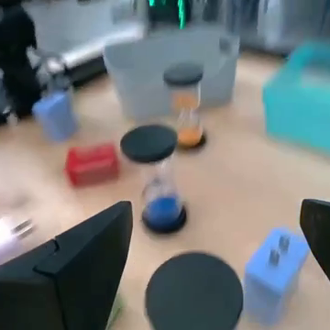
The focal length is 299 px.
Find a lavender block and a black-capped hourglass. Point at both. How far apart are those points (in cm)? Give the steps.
Lavender block: at (276, 261), depth ≈ 19.8 cm
Black-capped hourglass: at (193, 289), depth ≈ 14.1 cm
Difference in the image plane ≈ 5.6 cm
Depth difference = 19.8 - 14.1 = 5.7 cm
Total distance = √(difference in the image plane² + depth difference²) = √(5.6² + 5.7²) = 8.0 cm
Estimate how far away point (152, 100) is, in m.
0.444
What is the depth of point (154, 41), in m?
0.530
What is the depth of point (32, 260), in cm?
6.4
